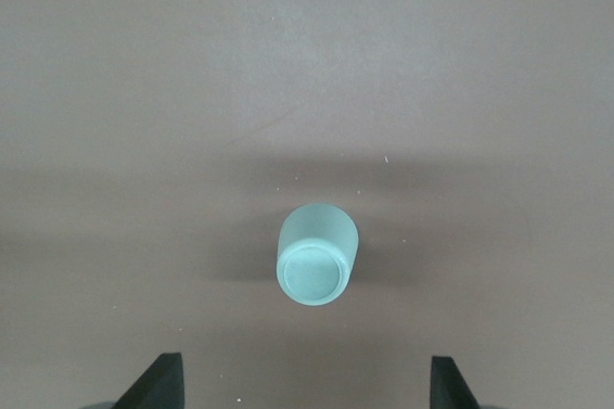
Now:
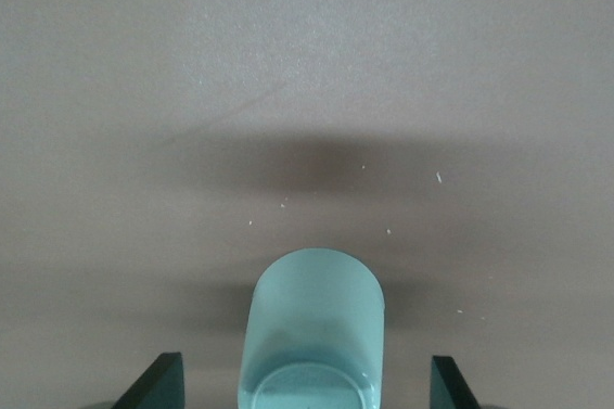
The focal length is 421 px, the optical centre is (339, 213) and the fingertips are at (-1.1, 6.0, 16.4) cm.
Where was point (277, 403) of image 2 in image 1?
[296, 270]
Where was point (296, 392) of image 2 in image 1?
[306, 264]
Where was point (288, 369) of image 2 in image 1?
[300, 248]
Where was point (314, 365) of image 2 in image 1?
[313, 245]
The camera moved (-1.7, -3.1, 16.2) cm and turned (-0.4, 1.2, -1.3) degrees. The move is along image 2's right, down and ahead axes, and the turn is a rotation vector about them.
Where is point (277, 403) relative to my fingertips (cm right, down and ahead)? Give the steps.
Same point in image 1: (296, 270)
Lens distortion: small
With the camera's turn undone = (296, 270) rotated by (0.4, -1.2, 1.3) degrees = (286, 266)
Disparity in y = 266 - 403 = -137 px
Pixels from centre = 266 - 213 = 53 px
Depth = (focal length * move down - pixels from centre * move ahead) / disparity = (421 * (-3.1) - 53 * 16.2) / (-137) = (-1305.1 - 858.6) / (-137) = -2163.7 / (-137) = 15.8 cm
Right of the camera = (x - centre x) * depth / focal length = (277 - 339) * 15.8 / 421 = -2.3 cm
Down from the camera = (y - centre y) * depth / focal length = (403 - 213) * 15.8 / 421 = 7.1 cm
Offset = (right, down, depth) - fingertips = (-2.3, 7.1, 15.8) - (-1.1, 6.0, 16.4) = (-1.2, 1.1, -0.6) cm
Would the fingertips close on that exact spot? maybe
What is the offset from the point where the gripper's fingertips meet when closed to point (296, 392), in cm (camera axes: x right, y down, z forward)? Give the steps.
Same point in image 1: (306, 264)
Lens distortion: small
With the camera's turn undone = (306, 264) rotated by (0.4, -1.2, 1.3) degrees = (296, 260)
Disparity in y = 260 - 392 = -132 px
Pixels from centre = 260 - 213 = 47 px
Depth = (focal length * move down - pixels from centre * move ahead) / disparity = (421 * (-3.1) - 47 * 16.2) / (-132) = (-1305.1 - 761.4) / (-132) = -2066.5 / (-132) = 15.7 cm
Right of the camera = (x - centre x) * depth / focal length = (296 - 339) * 15.7 / 421 = -1.6 cm
Down from the camera = (y - centre y) * depth / focal length = (392 - 213) * 15.7 / 421 = 6.7 cm
Offset = (right, down, depth) - fingertips = (-1.6, 6.7, 15.7) - (-1.1, 6.0, 16.4) = (-0.5, 0.7, -0.7) cm
Would the fingertips close on that exact spot? yes
